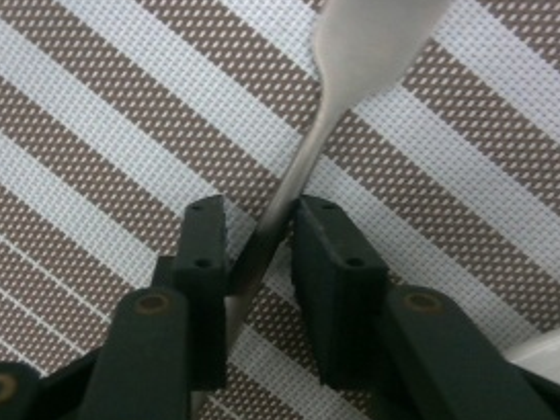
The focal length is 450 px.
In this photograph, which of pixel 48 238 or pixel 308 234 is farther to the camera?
pixel 48 238

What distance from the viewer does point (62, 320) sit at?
0.114m

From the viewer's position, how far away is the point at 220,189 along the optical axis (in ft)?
0.359

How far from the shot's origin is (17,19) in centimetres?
9.8

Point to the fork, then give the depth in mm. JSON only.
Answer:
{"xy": [362, 33], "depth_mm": 86}

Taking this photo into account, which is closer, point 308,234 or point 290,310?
point 308,234

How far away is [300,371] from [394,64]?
8.0cm

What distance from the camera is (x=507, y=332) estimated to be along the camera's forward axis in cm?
11.8

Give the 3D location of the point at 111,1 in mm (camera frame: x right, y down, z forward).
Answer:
(-40, -49, 99)

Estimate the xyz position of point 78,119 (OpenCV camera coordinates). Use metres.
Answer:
(-0.050, -0.022, 0.104)

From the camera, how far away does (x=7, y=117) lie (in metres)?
0.103

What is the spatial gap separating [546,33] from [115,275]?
4.55 inches

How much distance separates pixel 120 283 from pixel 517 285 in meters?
0.099

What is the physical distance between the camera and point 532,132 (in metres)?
0.108

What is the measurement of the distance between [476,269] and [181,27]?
0.092m

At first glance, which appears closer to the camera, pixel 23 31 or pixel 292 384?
pixel 23 31

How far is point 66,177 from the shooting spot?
0.107m

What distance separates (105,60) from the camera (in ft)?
0.333
